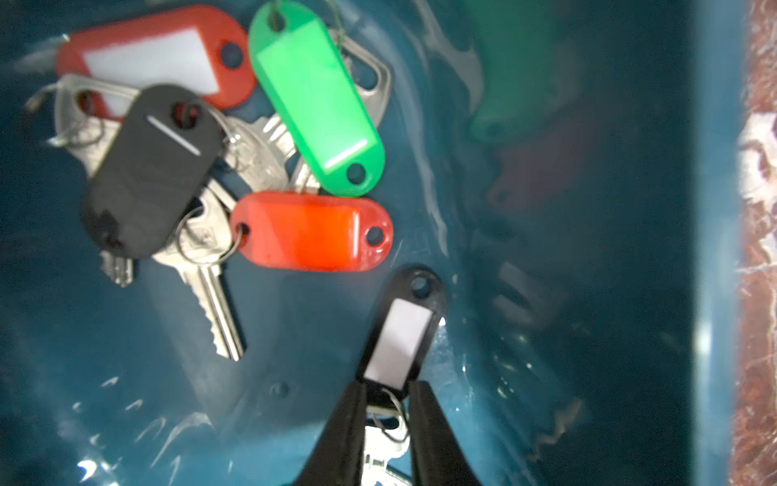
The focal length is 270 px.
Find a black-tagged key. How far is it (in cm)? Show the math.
Location: (147, 181)
Edge pixels: (109, 251), (194, 94)
Apparent span = √((194 - 109)² + (251 - 94)²) = 179 px
Real span ≈ 4.9 cm
Depth = focal length · real span / apparent span = 270 · 4.9 / 179 = 7.4 cm
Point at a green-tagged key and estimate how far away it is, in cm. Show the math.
Location: (298, 65)
Edge pixels: (280, 116), (351, 79)
Apparent span = √((351 - 280)² + (116 - 79)²) = 80 px
Real span ≈ 2.2 cm
Depth = focal length · real span / apparent span = 270 · 2.2 / 80 = 7.4 cm
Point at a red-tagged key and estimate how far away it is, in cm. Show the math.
Location: (317, 233)
Edge pixels: (231, 226), (392, 239)
Apparent span = √((392 - 231)² + (239 - 226)²) = 162 px
Real span ≈ 4.9 cm
Depth = focal length · real span / apparent span = 270 · 4.9 / 162 = 8.2 cm
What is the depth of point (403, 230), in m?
0.089
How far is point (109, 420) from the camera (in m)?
0.091
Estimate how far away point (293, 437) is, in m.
0.101
